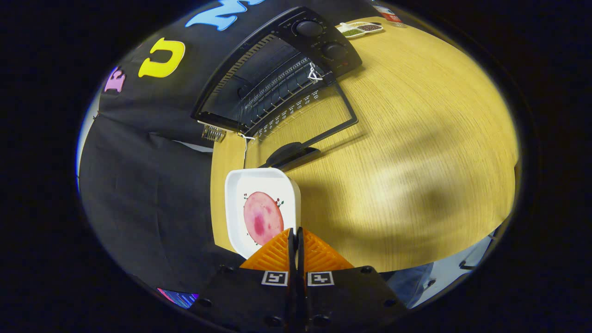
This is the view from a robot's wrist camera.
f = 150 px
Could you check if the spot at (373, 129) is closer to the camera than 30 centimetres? yes
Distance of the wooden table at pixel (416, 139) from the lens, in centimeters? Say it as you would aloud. fourteen centimetres
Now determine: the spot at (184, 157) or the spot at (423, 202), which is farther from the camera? the spot at (184, 157)
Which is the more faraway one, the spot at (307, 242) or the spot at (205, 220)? the spot at (205, 220)
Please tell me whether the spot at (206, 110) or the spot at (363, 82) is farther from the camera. the spot at (206, 110)
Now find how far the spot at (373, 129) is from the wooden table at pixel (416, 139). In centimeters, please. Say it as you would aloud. seven centimetres
